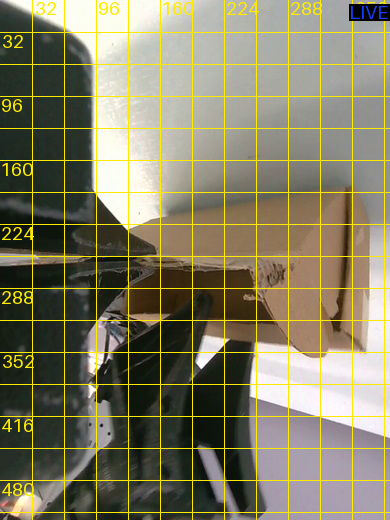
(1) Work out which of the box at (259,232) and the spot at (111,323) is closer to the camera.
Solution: the box at (259,232)
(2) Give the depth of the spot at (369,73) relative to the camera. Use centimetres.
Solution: ~15.9 cm
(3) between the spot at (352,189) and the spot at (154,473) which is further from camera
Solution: the spot at (352,189)
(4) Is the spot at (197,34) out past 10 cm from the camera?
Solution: yes
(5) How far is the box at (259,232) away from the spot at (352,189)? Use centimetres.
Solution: ~7.3 cm
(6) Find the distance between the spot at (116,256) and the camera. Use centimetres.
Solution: ~10.1 cm
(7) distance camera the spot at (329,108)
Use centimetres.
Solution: ~17.8 cm
